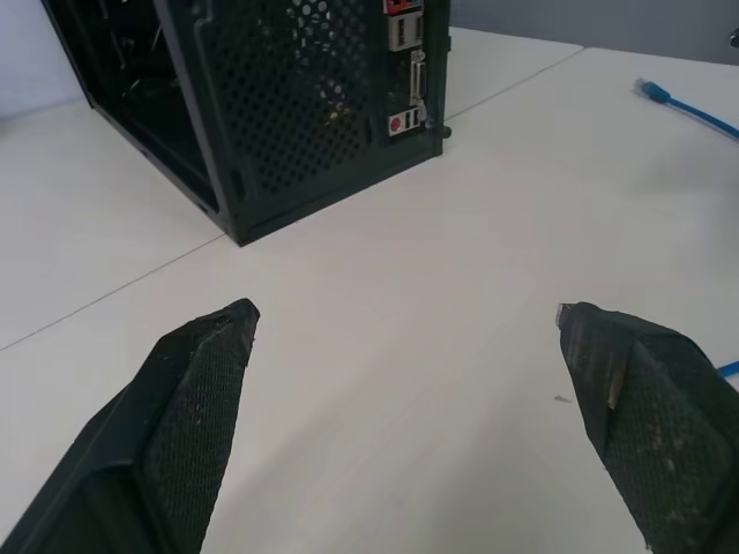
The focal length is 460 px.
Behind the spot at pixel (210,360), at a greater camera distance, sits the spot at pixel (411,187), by 25.2 cm.
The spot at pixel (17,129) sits 45.1 cm from the camera.
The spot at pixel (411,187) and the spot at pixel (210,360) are 27.1 cm apart.
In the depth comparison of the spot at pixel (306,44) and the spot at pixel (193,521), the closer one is the spot at pixel (193,521).
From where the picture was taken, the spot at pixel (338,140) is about 29.7 cm away.
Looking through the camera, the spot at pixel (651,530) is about 6.9 cm away.
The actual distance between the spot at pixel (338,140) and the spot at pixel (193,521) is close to 26.2 cm.
